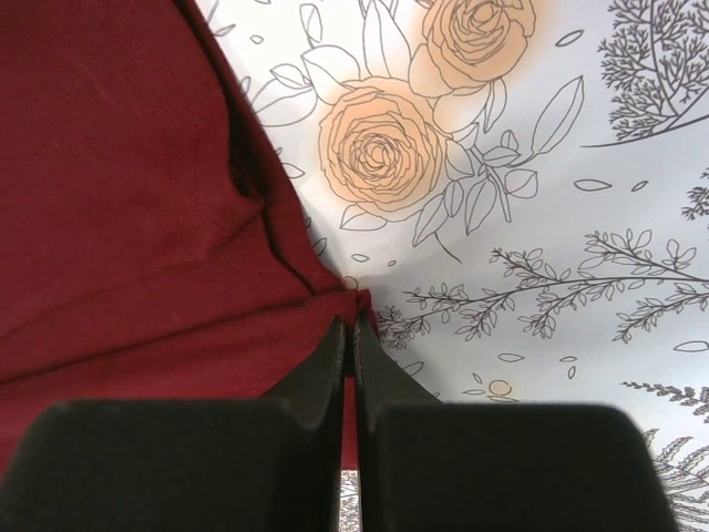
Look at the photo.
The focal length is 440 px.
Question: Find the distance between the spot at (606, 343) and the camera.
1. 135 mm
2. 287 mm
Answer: 1

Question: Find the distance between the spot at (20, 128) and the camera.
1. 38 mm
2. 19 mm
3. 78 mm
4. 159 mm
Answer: 4

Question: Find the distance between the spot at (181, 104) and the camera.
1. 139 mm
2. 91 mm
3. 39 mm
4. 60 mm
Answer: 1

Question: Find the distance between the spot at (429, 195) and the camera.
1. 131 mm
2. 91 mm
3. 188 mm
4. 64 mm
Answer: 1

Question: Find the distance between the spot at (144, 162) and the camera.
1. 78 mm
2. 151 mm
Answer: 2

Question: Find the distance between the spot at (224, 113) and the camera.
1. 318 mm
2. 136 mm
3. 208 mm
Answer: 2

